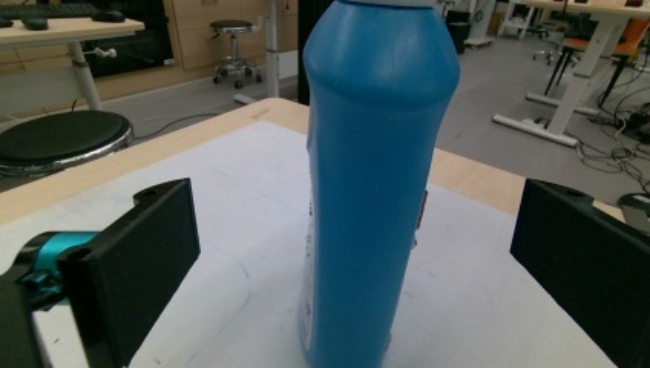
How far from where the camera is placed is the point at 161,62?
2301mm

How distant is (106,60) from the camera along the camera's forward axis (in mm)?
2038

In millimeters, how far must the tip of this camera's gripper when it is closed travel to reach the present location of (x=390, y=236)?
20

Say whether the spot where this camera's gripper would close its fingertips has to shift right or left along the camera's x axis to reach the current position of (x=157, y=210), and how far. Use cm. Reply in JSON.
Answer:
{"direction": "left", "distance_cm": 4.8}

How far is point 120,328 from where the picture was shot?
0.062m

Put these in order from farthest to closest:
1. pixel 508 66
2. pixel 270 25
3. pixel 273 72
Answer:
pixel 508 66
pixel 273 72
pixel 270 25

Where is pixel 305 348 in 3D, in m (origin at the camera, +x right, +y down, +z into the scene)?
(-0.011, 0.091, 0.184)

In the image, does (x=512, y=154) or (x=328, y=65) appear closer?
(x=328, y=65)

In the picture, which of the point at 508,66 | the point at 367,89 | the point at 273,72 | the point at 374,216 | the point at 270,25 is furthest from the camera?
the point at 508,66

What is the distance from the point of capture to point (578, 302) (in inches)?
2.90

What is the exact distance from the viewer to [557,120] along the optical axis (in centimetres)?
210.8

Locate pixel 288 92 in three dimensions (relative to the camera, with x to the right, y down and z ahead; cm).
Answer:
(-26.0, -65.5, 239.0)

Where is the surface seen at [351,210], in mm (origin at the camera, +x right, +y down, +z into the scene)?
(9, 9, 116)

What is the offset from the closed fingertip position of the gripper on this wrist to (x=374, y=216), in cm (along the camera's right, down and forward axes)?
(0.8, 0.4, 0.2)

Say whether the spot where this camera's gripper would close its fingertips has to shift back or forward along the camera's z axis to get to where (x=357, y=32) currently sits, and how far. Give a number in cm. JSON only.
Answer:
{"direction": "back", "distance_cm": 1.8}

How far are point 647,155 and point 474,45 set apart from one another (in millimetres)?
2574

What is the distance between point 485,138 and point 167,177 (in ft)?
7.055

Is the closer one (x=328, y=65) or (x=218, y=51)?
(x=328, y=65)

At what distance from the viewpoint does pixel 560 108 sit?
6.827 ft

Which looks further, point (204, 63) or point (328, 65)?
point (204, 63)

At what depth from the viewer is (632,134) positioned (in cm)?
232.1

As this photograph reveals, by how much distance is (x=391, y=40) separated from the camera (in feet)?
0.308

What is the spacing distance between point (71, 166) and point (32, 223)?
2.112ft

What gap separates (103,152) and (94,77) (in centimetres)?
158.1

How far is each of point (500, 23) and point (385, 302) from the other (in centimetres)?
512.7

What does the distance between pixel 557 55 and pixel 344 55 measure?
4.878m

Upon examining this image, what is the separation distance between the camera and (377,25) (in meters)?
0.095
